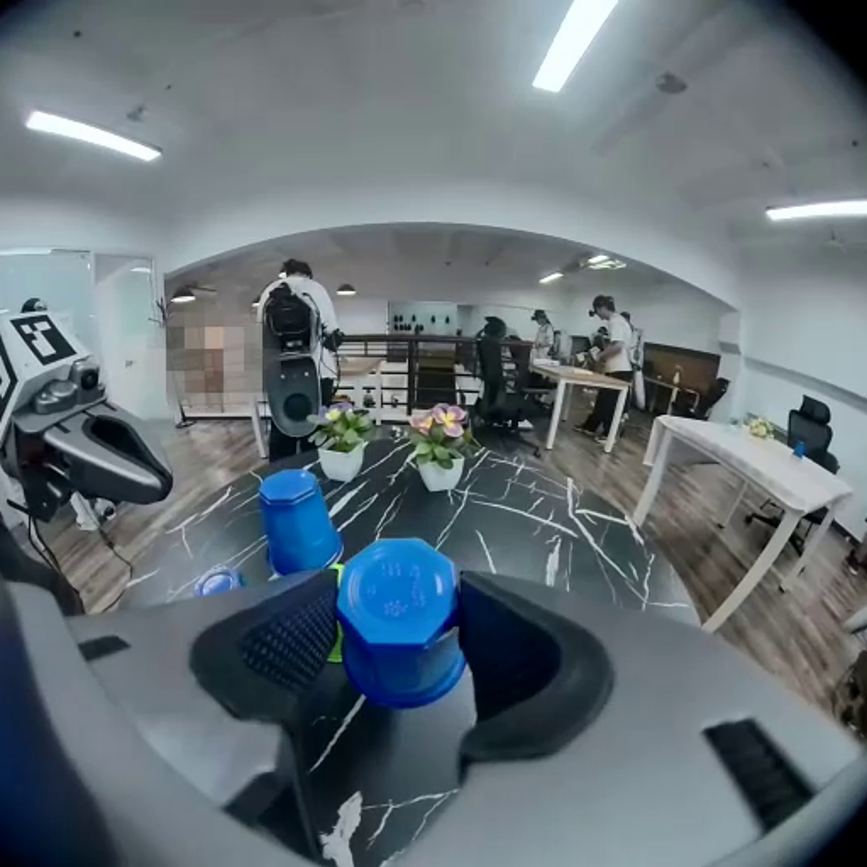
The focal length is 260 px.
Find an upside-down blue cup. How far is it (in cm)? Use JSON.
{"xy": [298, 524], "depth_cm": 19.0}
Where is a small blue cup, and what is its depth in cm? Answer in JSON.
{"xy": [219, 581], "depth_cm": 18.3}
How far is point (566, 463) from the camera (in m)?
2.099
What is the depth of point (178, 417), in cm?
303.0
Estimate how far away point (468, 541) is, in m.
0.348
